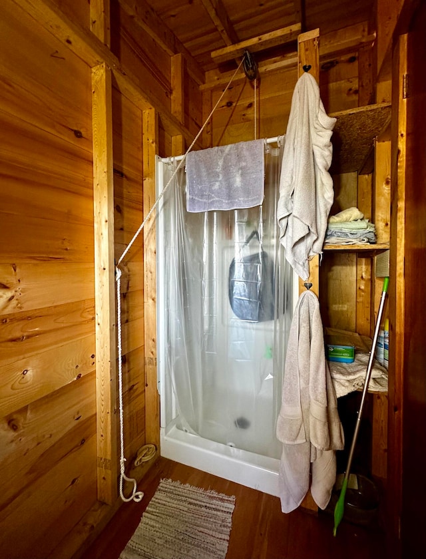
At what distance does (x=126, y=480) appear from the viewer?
1.27m

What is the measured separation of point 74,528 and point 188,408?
0.68 m

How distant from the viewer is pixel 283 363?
121 centimetres

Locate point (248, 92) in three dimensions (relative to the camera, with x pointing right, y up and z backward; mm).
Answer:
(270, 1417, -1800)

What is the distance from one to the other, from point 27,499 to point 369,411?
1.78 metres

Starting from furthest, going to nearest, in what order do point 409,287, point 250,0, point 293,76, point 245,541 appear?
point 293,76
point 250,0
point 245,541
point 409,287

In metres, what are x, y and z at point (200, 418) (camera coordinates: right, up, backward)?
(-0.08, -0.85, -1.45)

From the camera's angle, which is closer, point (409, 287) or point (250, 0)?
point (409, 287)

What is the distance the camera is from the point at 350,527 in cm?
107

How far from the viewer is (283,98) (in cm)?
170

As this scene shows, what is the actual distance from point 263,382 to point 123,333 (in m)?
0.81

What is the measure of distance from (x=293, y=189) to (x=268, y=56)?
1.39 meters

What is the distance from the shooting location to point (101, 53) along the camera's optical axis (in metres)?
1.02

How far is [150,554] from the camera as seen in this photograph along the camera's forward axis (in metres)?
0.97

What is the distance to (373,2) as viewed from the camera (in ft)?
4.37

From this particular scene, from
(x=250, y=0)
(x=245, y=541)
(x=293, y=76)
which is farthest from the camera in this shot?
(x=293, y=76)

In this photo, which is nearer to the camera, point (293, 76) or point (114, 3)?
point (114, 3)

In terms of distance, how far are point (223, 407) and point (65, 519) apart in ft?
2.72

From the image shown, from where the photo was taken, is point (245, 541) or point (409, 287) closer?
point (409, 287)

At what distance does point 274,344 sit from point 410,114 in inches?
41.9

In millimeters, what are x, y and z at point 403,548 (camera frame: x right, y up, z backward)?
(609, -858, -758)

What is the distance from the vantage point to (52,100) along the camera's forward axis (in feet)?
3.02

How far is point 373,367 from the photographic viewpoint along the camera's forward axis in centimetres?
113
